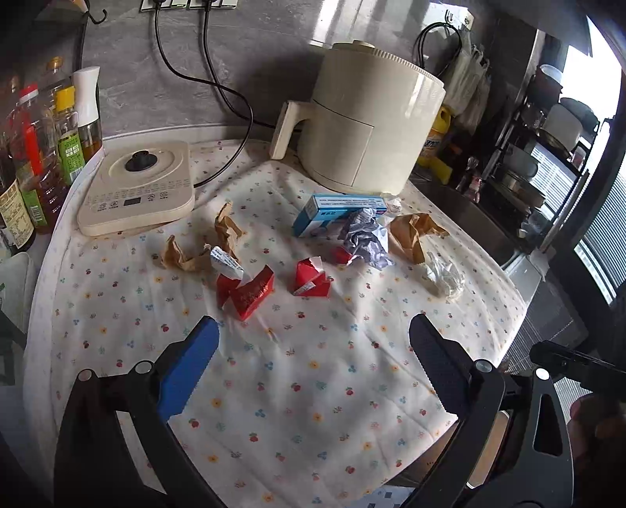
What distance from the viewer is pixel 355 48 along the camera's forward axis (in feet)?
0.835

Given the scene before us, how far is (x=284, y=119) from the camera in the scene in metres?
0.352

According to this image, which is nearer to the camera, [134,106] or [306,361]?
[306,361]

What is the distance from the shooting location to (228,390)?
6.16 inches

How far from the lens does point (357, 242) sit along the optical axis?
10.23 inches

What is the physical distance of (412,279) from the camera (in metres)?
0.301

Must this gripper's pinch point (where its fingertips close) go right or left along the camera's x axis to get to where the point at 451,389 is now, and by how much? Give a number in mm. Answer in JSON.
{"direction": "right", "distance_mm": 49}

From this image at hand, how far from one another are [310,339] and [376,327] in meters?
0.074

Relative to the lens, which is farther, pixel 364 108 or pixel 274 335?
pixel 364 108

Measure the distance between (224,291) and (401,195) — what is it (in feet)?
1.321

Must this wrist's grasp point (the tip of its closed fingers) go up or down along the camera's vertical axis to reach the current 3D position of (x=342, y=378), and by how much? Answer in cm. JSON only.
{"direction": "down", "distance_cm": 7.6}

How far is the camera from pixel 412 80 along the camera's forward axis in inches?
10.38

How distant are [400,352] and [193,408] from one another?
0.651ft

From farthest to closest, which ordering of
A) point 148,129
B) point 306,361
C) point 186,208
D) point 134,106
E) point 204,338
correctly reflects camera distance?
point 148,129, point 134,106, point 186,208, point 306,361, point 204,338

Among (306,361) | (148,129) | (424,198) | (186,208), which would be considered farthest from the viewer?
(424,198)

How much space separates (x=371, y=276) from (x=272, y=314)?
127 mm

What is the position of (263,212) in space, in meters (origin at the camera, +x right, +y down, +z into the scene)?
(-0.067, -0.052, 0.322)

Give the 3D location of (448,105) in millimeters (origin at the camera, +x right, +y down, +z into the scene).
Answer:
(409, -434, 539)

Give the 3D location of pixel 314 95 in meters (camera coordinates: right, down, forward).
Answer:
(0.003, -0.277, 0.366)

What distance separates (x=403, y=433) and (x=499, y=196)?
2.468 ft

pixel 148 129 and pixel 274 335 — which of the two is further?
pixel 148 129

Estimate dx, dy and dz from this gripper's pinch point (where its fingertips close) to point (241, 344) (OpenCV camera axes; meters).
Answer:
(-0.060, 0.045, 0.056)

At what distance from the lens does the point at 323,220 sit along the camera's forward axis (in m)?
0.274

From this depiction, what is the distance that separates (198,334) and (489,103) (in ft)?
3.203

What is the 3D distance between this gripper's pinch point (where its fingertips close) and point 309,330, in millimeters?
91

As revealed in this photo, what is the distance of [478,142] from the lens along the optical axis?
63.8cm

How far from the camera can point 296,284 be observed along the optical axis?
9.60 inches
